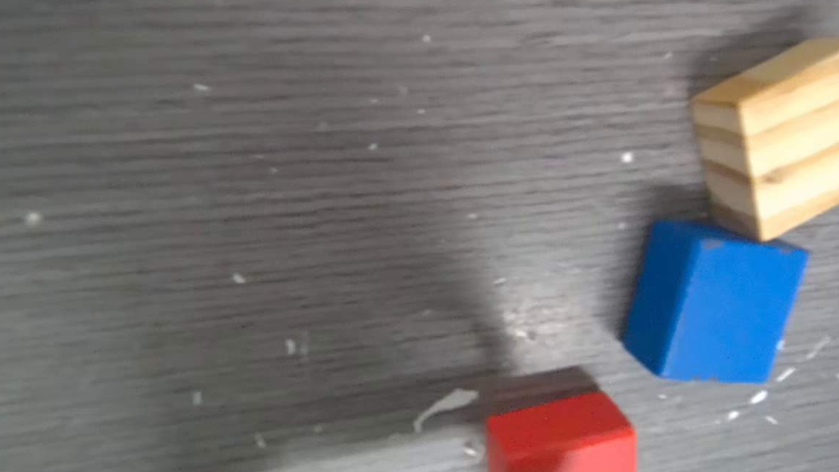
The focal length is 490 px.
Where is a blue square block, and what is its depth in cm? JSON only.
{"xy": [718, 283], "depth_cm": 10.1}
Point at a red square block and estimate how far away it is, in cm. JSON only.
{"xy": [562, 447], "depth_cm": 10.6}
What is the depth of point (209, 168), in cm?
9.0
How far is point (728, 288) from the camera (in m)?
0.102
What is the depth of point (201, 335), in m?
0.098
